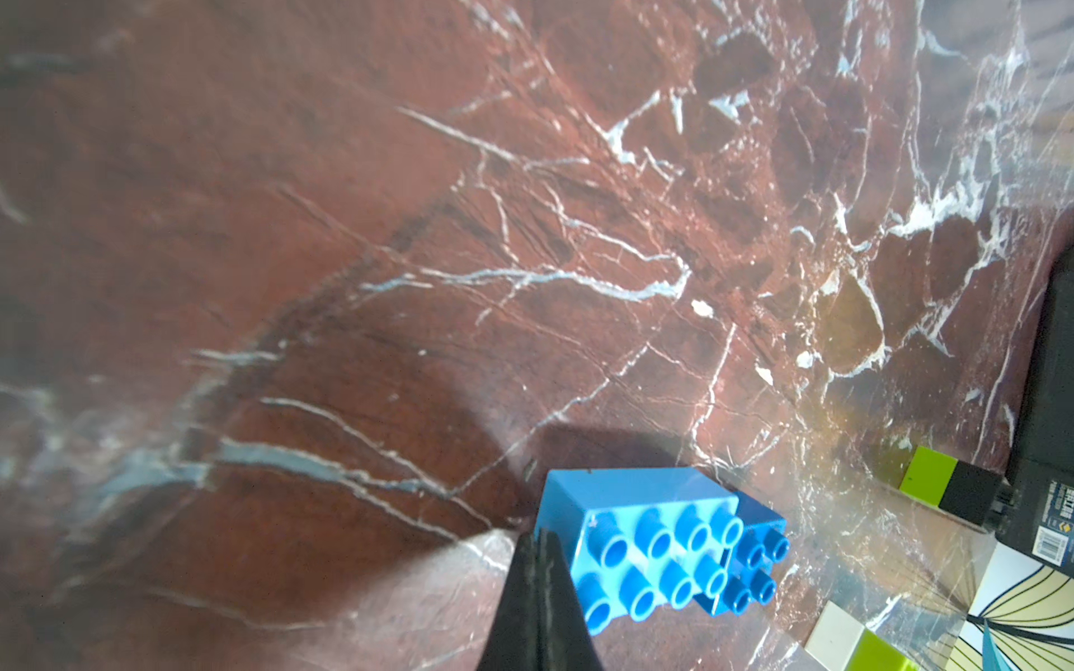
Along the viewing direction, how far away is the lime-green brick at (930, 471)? 24.5 cm.
